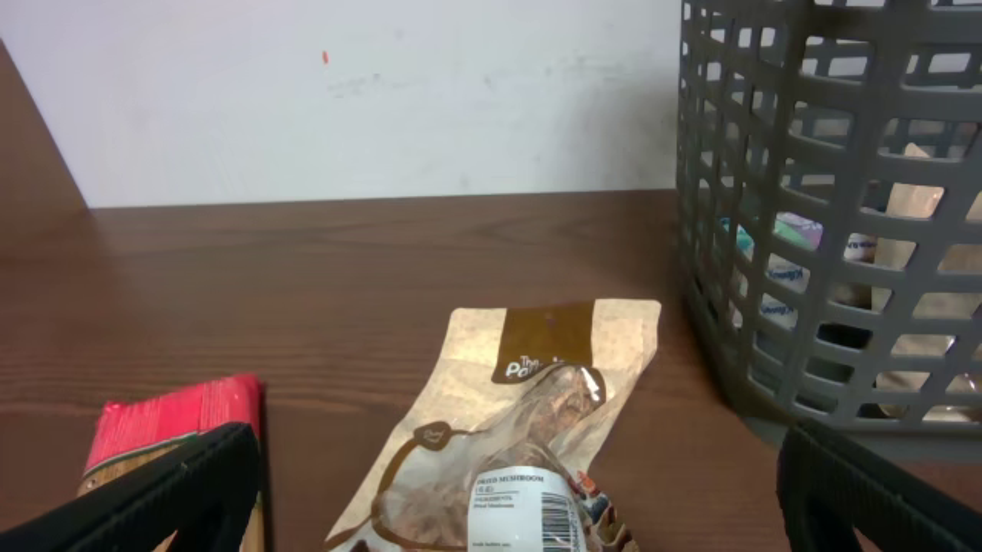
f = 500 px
- planar TCP move to the barcode label at (x=557, y=523): 3cm to the right, 11cm down
- the brown packet at (x=502, y=428) separation from fingertips: 19cm
- gripper approach offset of the barcode label at (x=557, y=523): 7cm
